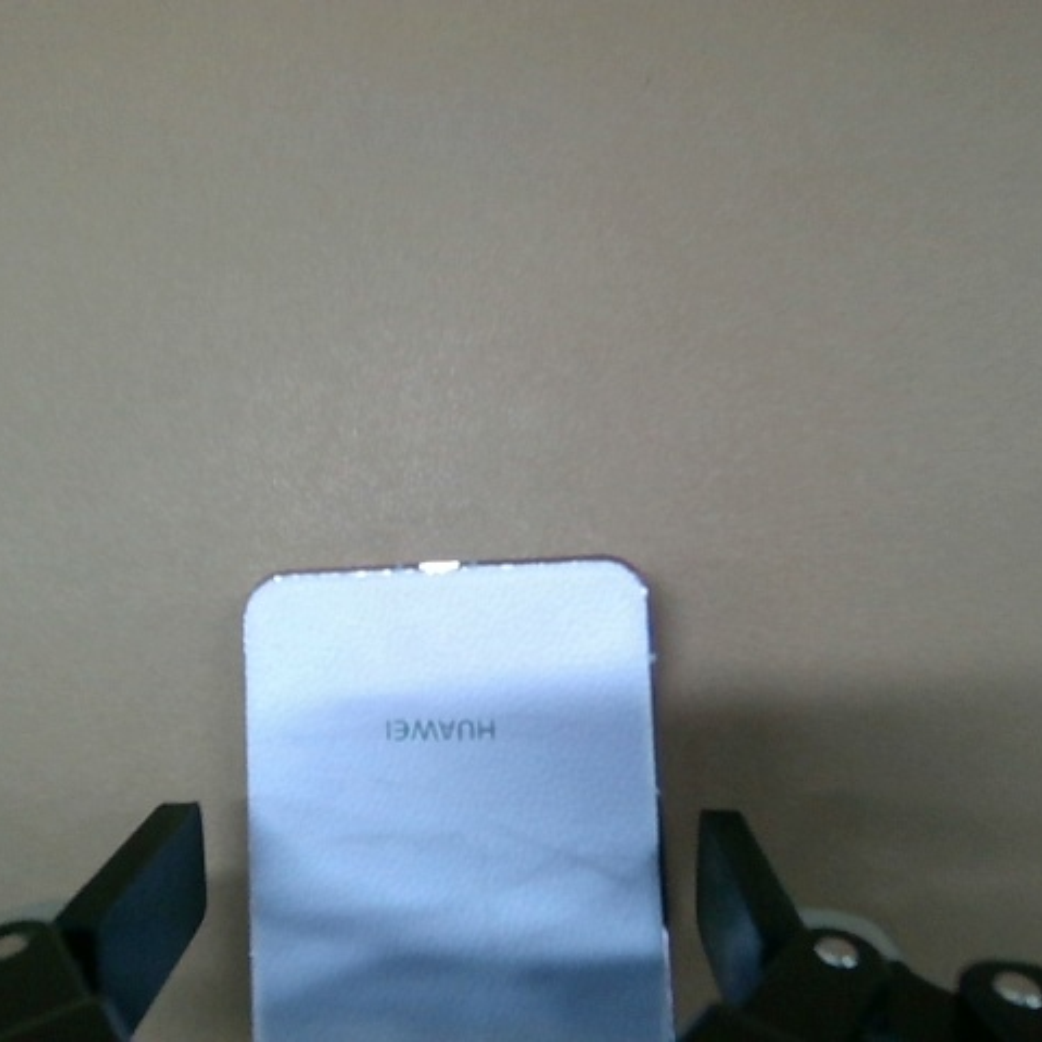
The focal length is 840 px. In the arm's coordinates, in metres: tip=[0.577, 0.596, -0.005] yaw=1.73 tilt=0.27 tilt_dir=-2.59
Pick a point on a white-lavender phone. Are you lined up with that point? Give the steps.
White-lavender phone: pixel (456, 845)
Spot straight below the gripper: (458, 830)
Error right in the picture ~ 0.003 m
Error up in the picture ~ 0.002 m
Picture right, in the arm's axes = (cos(yaw), sin(yaw)) = (cos(1.73), sin(1.73)) = (-0.159, 0.987)
Picture up, in the arm's axes = (-sin(yaw), cos(yaw)) = (-0.987, -0.159)
Move = error right * picture right + error up * picture up = 0.003 * (-0.159, 0.987) + 0.002 * (-0.987, -0.159) = (-0.002, 0.003) m
New position = tip + move = (0.577, 0.596) + (-0.002, 0.003) = (0.575, 0.599) m
Length of the move = sqrt((-0.002)**2 + 0.003**2) = 0.004 m
Lined up (within 0.02 m)? 0.004 < 0.02, so yes
